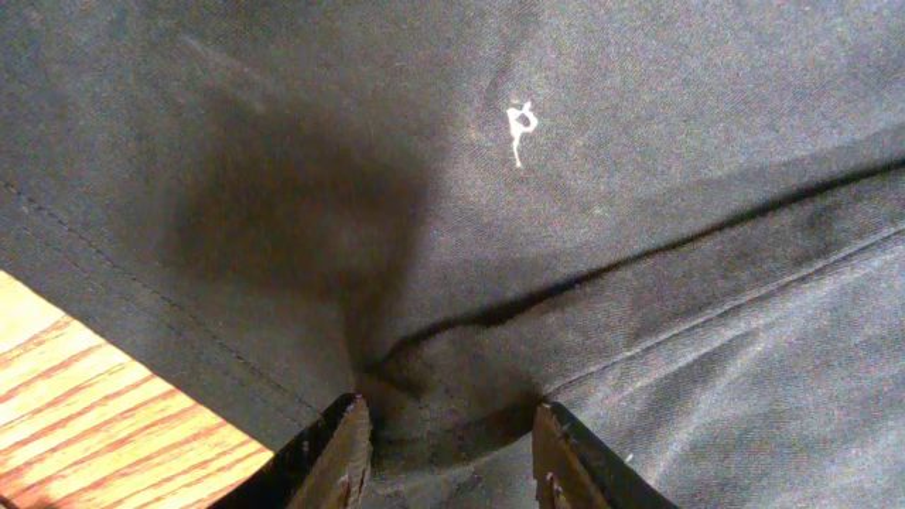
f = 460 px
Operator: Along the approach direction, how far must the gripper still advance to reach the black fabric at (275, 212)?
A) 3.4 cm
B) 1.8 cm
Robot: A)
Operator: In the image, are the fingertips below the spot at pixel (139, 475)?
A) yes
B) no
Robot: B)
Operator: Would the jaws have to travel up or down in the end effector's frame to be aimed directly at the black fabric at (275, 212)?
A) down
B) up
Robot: B)
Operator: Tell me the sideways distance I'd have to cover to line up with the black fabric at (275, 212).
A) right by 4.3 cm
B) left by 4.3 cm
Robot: B)
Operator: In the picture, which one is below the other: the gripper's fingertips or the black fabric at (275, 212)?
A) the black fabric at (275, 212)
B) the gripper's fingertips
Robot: B)
